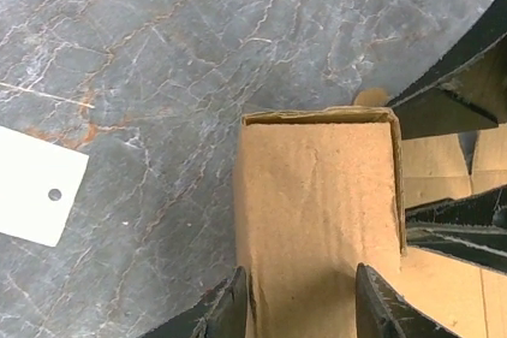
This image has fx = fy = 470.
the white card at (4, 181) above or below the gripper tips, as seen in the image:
above
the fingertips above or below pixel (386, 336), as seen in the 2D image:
above
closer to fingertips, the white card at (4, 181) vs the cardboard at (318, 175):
cardboard
